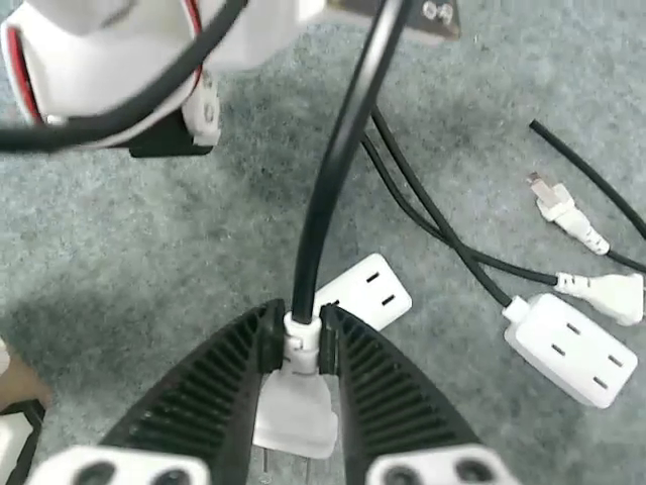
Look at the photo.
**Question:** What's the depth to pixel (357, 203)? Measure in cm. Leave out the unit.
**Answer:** 23.0

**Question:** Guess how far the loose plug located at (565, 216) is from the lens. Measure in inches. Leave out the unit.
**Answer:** 8.7

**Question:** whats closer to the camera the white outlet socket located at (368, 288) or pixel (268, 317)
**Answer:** pixel (268, 317)

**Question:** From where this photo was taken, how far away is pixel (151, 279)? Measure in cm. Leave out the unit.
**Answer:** 21.7

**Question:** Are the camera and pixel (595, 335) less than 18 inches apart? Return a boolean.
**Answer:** True

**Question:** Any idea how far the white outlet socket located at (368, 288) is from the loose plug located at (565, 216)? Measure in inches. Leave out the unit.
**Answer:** 4.1

